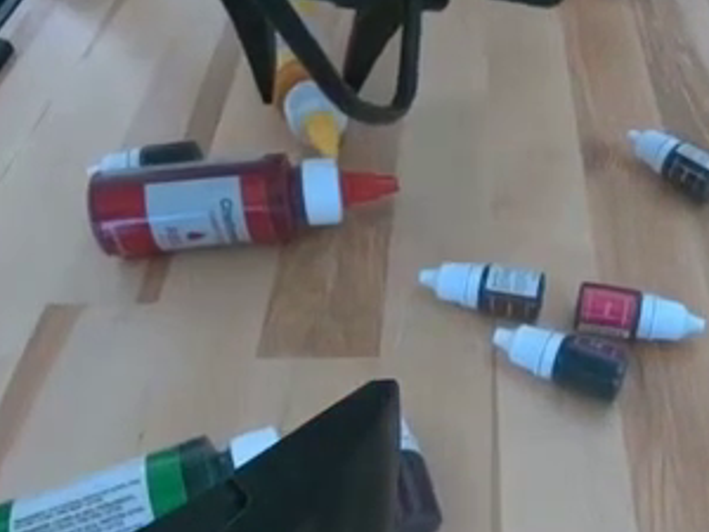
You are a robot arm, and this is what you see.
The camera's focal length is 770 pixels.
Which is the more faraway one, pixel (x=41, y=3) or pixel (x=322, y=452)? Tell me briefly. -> The more distant is pixel (x=41, y=3).
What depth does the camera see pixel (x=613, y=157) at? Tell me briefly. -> That's 35.4 cm.
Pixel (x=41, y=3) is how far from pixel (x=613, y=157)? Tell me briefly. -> Best guess: 35.2 cm.
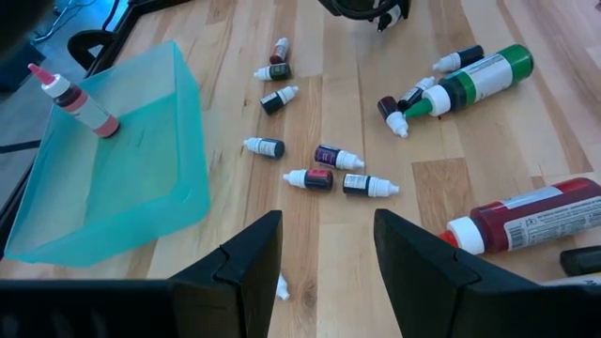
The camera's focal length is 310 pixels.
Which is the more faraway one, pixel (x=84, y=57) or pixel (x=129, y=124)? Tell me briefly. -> The more distant is pixel (x=84, y=57).
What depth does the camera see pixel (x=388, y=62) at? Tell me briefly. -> That's 36.2 cm.
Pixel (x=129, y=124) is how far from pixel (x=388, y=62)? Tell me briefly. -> Best guess: 36.9 cm.
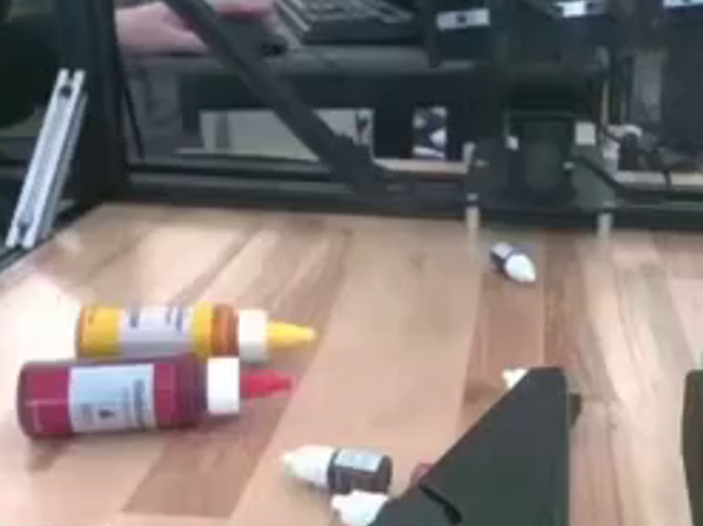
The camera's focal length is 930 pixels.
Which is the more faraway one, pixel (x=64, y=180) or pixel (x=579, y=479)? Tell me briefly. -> The more distant is pixel (x=64, y=180).
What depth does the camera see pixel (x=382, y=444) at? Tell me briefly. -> That's 45.3 cm.
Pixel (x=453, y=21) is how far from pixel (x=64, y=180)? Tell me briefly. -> Best guess: 34.9 cm.
